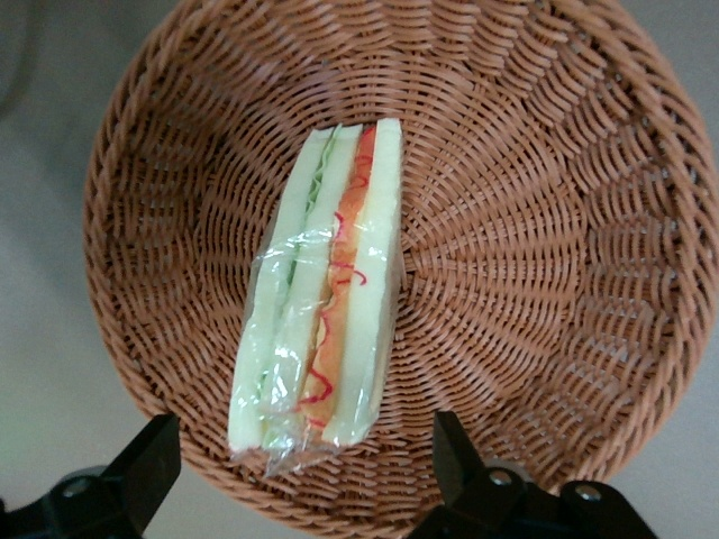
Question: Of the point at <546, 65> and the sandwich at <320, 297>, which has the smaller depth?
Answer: sandwich at <320, 297>

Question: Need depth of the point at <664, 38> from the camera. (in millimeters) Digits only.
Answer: 210

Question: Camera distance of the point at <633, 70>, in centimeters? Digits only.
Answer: 16.5

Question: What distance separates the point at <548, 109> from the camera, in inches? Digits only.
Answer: 8.0

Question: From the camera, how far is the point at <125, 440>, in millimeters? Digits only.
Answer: 314

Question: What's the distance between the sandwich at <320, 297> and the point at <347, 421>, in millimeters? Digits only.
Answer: 46

